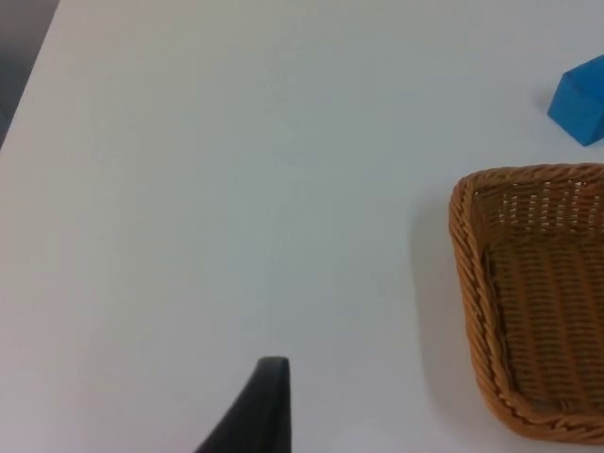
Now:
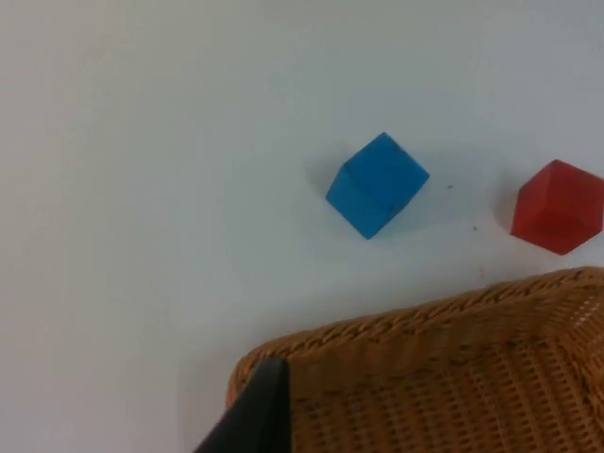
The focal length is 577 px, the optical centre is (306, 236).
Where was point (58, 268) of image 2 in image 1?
[330, 138]
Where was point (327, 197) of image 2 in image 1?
[548, 113]
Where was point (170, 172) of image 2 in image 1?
[417, 88]
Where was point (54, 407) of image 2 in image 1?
[318, 216]
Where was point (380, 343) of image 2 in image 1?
[586, 188]
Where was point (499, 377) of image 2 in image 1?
out of view
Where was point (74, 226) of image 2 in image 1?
[344, 115]
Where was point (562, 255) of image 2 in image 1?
out of view
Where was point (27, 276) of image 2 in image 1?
[310, 140]
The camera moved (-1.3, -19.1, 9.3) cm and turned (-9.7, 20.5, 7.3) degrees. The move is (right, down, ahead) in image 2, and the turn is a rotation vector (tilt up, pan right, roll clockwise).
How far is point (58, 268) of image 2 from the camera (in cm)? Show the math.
Match in image 1: (330, 138)
Lens distortion: small
Without the rotation = (330, 138) rotated by (9.7, -20.5, -7.3) degrees = (92, 36)
Disparity in y = 36 - 268 = -232 px
Pixels from centre = 36 - 236 = -200 px
Depth = (focal length * move down - pixels from centre * move ahead) / disparity = (577 * (-19.1) - (-200) * 9.3) / (-232) = (-11020.7 - (-1860)) / (-232) = -9160.7 / (-232) = 39.5 cm
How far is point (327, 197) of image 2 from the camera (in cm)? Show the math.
Match in image 1: (548, 113)
Lens distortion: small
Without the rotation = (548, 113) rotated by (9.7, -20.5, -7.3) degrees = (312, 2)
Disparity in y = 2 - 197 = -195 px
Pixels from centre = 2 - 236 = -234 px
Depth = (focal length * move down - pixels from centre * move ahead) / disparity = (577 * (-19.1) - (-234) * 9.3) / (-195) = (-11020.7 - (-2176.2)) / (-195) = -8844.5 / (-195) = 45.4 cm
